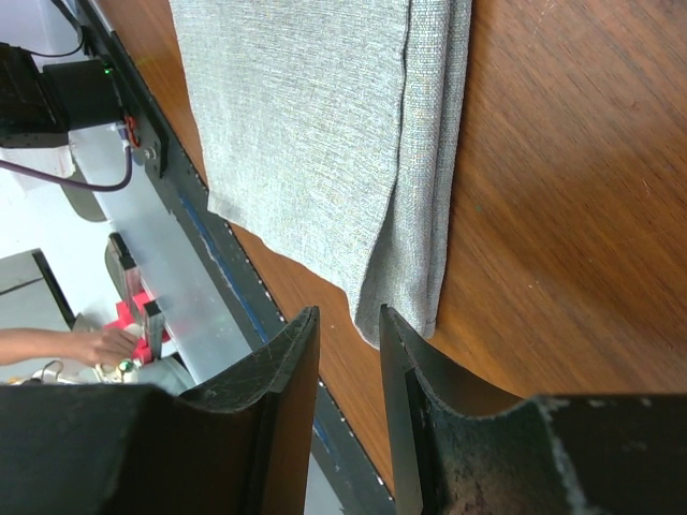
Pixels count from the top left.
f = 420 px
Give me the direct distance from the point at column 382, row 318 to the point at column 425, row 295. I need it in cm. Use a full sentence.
A string stretched from the point at column 382, row 318 to the point at column 425, row 295 would measure 6.8 cm.
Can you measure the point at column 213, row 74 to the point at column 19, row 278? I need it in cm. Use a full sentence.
From the point at column 213, row 74 to the point at column 19, row 278 it is 252.1 cm.
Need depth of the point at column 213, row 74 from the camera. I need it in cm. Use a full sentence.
Looking through the camera, the point at column 213, row 74 is about 28.4 cm away.
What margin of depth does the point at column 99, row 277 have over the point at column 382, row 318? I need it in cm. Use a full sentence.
In this image, the point at column 99, row 277 is behind the point at column 382, row 318 by roughly 211.0 cm.
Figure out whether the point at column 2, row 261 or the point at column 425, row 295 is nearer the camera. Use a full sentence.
Comparing how far the point at column 425, row 295 and the point at column 2, row 261 are from the camera, the nearer is the point at column 425, row 295.
